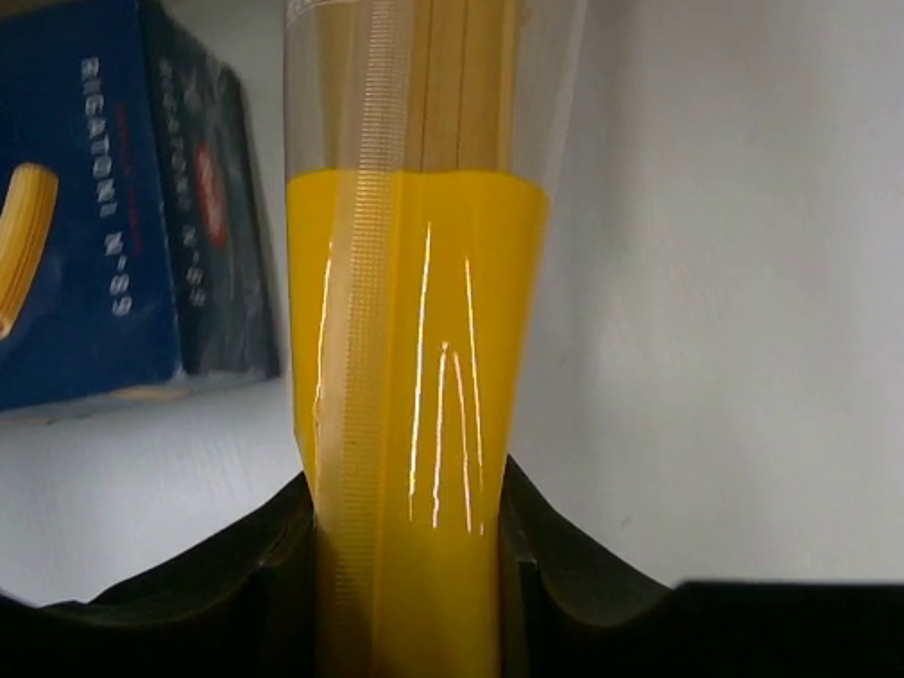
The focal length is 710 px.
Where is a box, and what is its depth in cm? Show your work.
Pixel: (61, 247)
Endpoints: (15, 18), (68, 400)
Apparent size = sqrt((68 - 15)^2 + (400 - 18)^2) = 386 px
Physical size: about 13.5 cm
Distance = focal length * physical size / apparent size = 710 * 13.5 / 386 = 24.8 cm
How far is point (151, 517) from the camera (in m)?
0.307
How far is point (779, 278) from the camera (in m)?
0.268
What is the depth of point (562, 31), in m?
0.128
